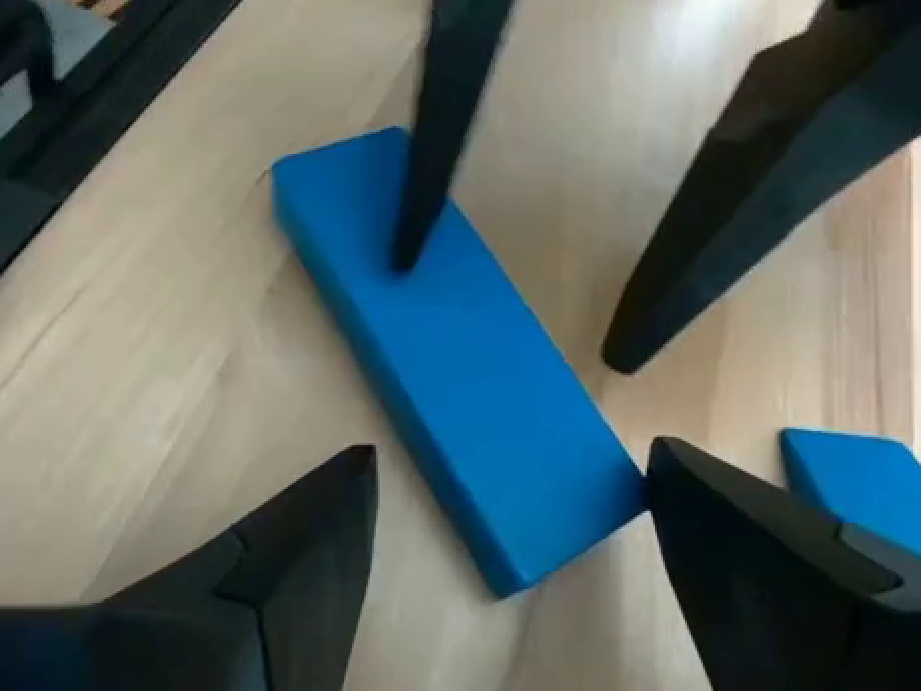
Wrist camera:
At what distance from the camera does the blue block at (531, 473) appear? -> roughly 4.0 inches
